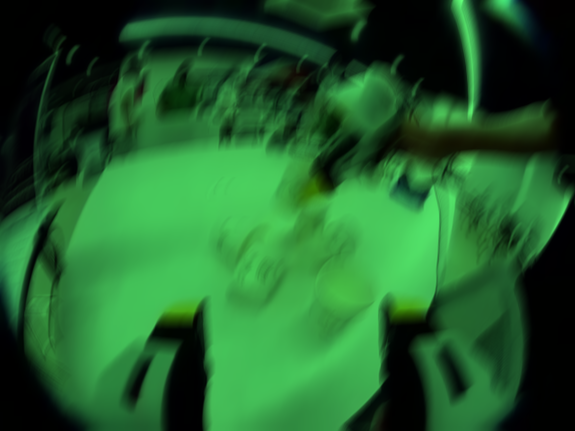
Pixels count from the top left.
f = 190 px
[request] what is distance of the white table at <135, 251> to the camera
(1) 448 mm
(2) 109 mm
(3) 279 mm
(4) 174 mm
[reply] 3
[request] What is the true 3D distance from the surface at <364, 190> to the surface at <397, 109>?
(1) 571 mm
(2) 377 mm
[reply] 1
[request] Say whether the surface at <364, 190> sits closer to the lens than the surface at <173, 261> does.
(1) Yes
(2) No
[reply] 2
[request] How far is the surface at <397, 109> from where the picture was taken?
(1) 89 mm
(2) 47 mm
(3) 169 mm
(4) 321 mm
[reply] 3
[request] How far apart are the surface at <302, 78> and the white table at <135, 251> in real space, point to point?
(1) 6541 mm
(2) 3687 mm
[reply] 1
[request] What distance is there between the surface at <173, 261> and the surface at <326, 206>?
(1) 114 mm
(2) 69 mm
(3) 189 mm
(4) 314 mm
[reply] 4
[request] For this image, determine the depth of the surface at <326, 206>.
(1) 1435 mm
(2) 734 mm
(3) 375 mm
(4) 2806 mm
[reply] 3
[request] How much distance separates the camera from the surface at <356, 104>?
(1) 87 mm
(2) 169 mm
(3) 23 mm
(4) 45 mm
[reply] 2
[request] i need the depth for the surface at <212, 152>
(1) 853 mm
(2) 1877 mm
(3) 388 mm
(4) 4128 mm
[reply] 1
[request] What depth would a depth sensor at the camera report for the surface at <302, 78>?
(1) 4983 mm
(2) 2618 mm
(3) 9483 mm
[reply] 1
